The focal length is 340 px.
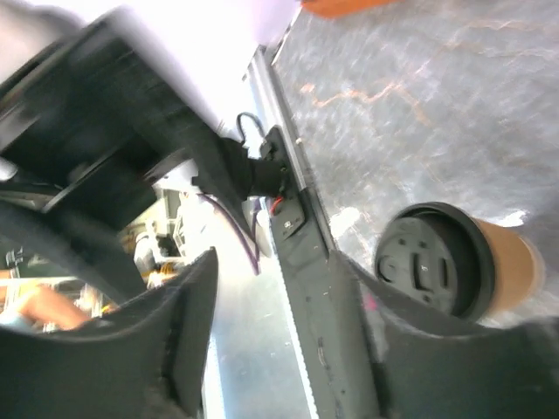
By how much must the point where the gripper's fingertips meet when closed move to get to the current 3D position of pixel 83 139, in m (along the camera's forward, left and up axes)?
(0.018, 0.094, 0.056)

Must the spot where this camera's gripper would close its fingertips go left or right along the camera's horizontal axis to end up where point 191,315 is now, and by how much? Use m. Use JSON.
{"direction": "left", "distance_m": 0.024}

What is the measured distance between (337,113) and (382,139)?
0.318 ft

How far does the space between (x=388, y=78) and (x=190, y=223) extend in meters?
0.747

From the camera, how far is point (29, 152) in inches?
6.46

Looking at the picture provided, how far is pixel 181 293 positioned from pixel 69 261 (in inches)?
3.98

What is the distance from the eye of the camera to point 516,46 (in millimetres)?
274

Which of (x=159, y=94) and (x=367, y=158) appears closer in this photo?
(x=159, y=94)

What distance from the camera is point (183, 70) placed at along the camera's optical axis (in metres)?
0.715

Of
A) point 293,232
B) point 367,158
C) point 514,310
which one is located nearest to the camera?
point 514,310

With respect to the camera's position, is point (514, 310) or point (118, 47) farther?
point (514, 310)

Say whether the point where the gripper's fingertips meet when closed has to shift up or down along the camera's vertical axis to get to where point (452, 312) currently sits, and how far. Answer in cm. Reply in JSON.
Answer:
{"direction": "down", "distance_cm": 3.9}

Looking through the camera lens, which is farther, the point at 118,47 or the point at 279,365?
the point at 279,365

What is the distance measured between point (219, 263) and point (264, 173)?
353 millimetres

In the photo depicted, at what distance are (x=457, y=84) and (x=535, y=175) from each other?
4.46 inches

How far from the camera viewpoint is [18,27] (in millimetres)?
200

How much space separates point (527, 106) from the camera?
10.41 inches

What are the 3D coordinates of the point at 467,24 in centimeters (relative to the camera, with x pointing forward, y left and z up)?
(31.1, -17.5, 17.1)

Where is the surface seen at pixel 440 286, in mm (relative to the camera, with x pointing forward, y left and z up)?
(203, -97, -46)

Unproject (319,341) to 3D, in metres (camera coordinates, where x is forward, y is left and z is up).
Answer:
(0.464, -0.056, -0.179)

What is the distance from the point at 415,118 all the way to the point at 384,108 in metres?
0.048

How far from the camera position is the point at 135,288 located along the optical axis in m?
0.188

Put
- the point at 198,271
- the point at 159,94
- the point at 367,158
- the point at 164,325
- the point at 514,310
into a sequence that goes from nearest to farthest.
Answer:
the point at 164,325 → the point at 198,271 → the point at 159,94 → the point at 514,310 → the point at 367,158

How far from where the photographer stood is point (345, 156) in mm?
447

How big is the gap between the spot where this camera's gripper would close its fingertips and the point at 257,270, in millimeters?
495

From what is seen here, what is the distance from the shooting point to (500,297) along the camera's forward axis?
0.205m

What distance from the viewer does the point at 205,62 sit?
71.2 cm
